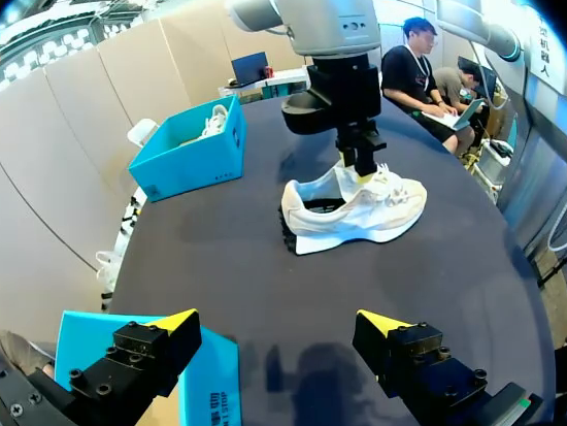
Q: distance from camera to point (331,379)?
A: 22.9 centimetres
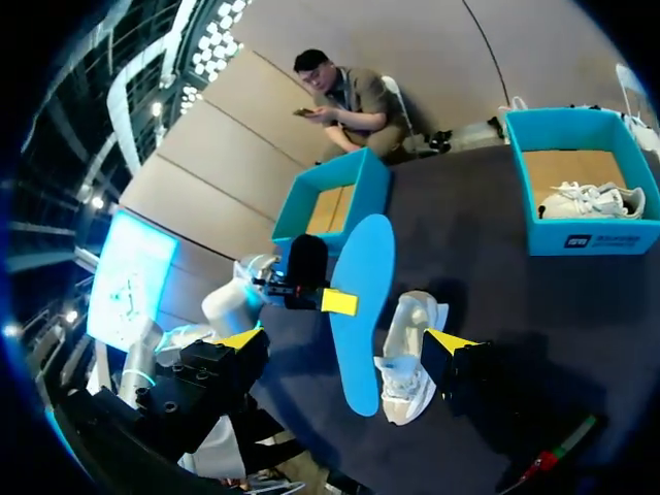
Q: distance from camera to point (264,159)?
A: 220.5 centimetres
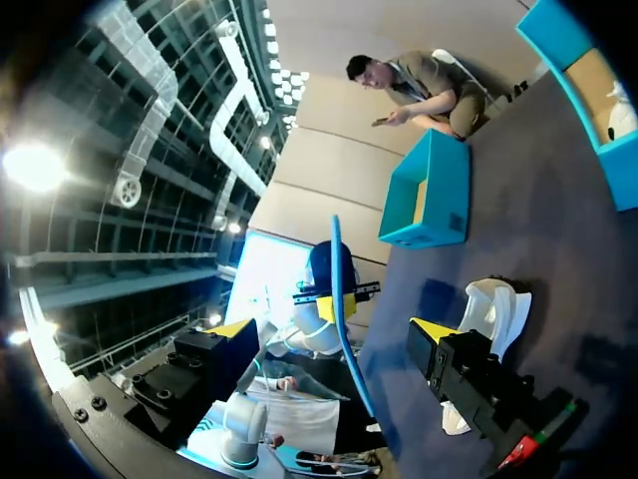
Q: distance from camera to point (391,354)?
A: 67.3 centimetres
